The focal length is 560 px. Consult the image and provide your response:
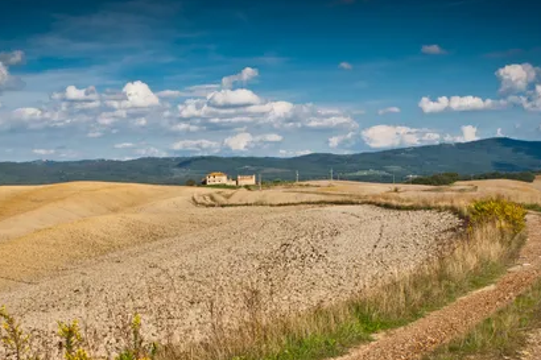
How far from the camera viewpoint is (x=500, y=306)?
14.2 metres

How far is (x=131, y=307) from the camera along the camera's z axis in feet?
71.8

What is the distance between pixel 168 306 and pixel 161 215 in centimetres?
4604

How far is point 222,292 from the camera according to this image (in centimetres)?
2241

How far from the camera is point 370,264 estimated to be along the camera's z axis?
25.4 m

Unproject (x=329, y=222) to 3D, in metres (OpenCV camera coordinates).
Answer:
(4.84, 3.52, 45.86)

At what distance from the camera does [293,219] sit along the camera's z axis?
49.0 m

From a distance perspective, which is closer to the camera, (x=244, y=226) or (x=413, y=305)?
(x=413, y=305)

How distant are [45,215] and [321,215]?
129ft

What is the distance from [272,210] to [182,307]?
45.3 m

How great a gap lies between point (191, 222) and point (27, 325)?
42.2 metres

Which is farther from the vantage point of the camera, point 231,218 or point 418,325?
point 231,218

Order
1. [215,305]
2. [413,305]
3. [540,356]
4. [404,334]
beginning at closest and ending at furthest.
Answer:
1. [540,356]
2. [404,334]
3. [413,305]
4. [215,305]

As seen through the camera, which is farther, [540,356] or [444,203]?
[444,203]

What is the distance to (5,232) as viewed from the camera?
58.3m

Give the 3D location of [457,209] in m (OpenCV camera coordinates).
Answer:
(14.49, 2.29, 43.39)

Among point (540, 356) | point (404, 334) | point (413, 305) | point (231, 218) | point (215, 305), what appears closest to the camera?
point (540, 356)

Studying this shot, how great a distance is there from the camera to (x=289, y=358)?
1073cm

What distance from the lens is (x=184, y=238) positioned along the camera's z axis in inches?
1901

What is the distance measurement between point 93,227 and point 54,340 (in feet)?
131

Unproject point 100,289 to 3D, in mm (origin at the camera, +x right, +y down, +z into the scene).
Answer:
(-8813, 5699, 28395)

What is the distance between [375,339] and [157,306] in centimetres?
1146

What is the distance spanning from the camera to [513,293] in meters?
15.6
